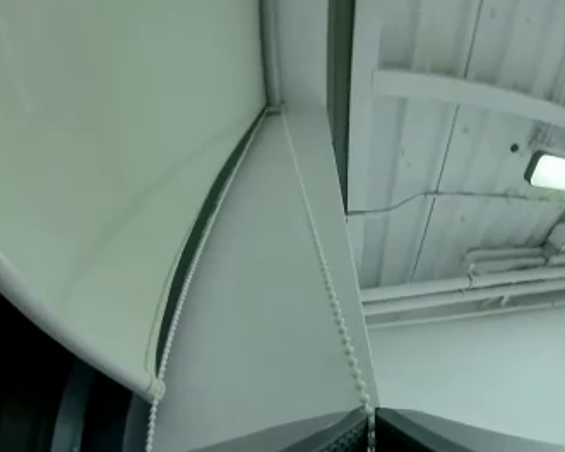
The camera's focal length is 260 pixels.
Please tell me the depth of point 391,377 as seen from the camera.
61.2 inches
I'm trying to tell which is farther from the camera, point 468,113 or point 146,285.
point 468,113
what depth is point 533,273 at
54.3 inches
Depth of point 540,117 from the viewer?
35.3 inches
Check whether point 380,331 lies at a greater depth than point 247,237.
yes
If you measured straight from point 380,331 to point 533,273 with a ruler, what would you get?
54.2 inches
